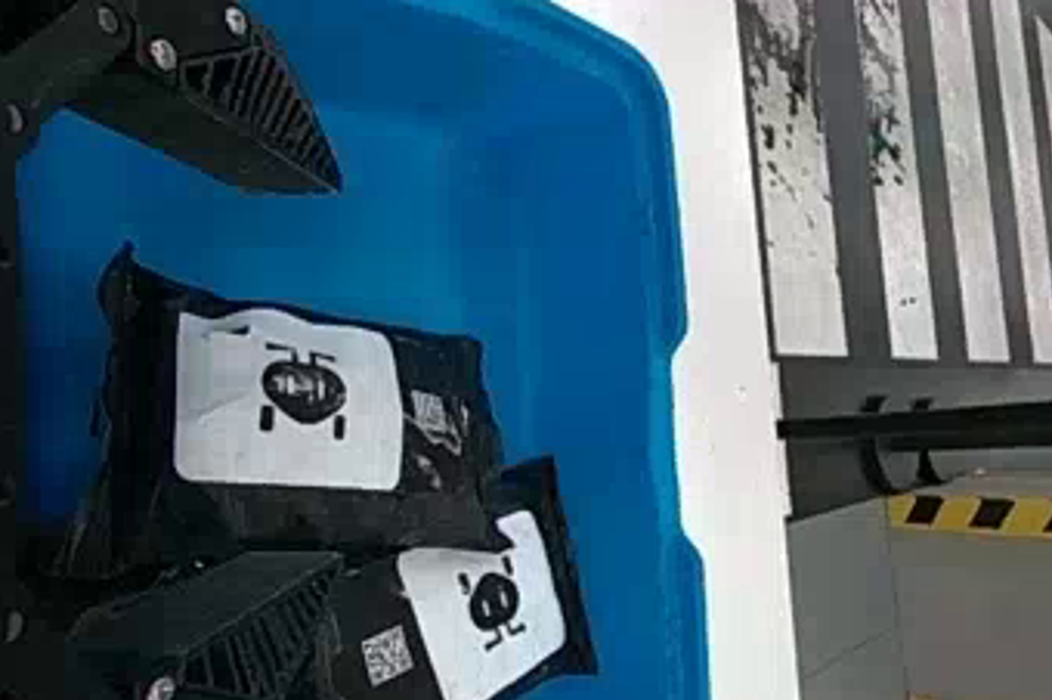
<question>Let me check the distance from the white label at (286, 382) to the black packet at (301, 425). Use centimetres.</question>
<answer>1.3</answer>
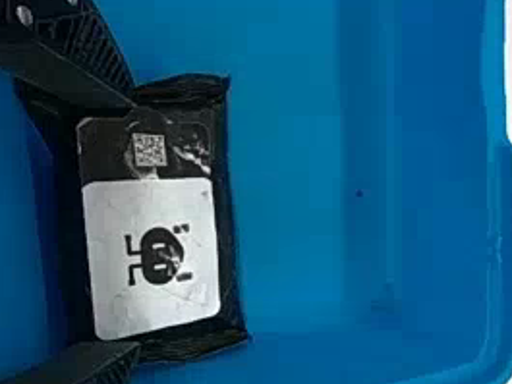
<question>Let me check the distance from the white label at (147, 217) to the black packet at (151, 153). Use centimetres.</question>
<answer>2.7</answer>
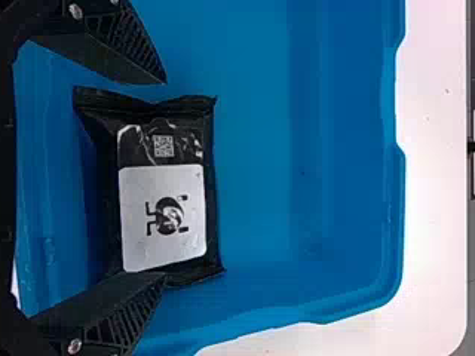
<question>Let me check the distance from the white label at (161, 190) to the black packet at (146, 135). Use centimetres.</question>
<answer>3.6</answer>
